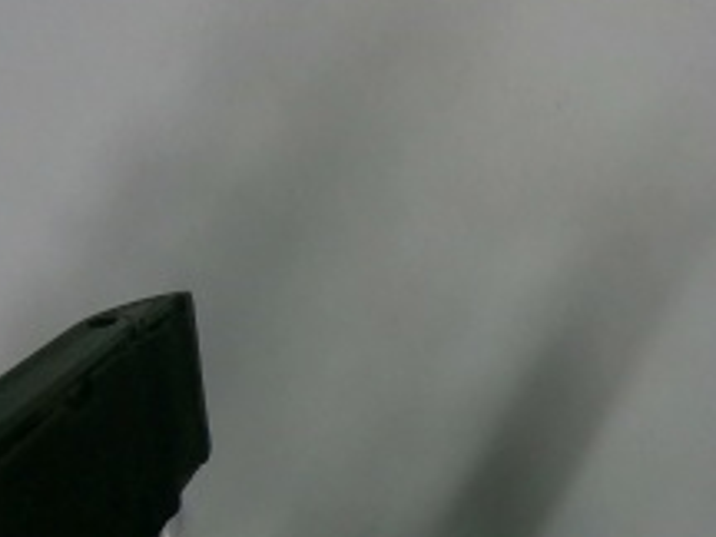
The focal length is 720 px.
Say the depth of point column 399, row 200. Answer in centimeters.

17.6 centimeters

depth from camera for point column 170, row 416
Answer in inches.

3.5 inches

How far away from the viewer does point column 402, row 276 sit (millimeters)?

174 millimeters

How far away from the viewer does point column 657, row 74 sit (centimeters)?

16.8 centimeters

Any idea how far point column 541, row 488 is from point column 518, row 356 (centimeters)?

3.3 centimeters

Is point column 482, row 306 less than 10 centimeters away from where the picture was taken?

no

